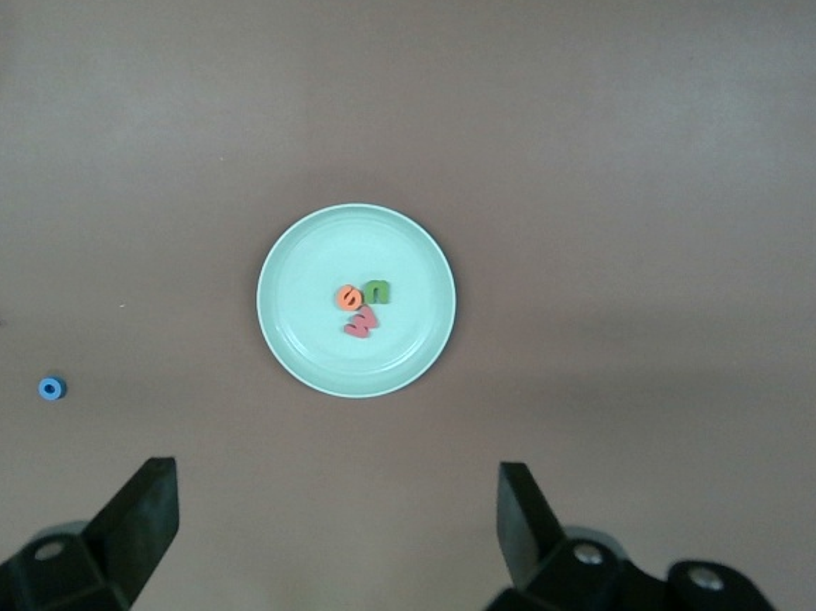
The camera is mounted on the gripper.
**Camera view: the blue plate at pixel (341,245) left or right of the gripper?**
Left.

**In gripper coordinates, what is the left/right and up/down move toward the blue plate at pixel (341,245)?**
Left: 0.023 m, then up: 0.044 m.

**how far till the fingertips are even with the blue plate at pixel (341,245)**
Around 0.399 m.

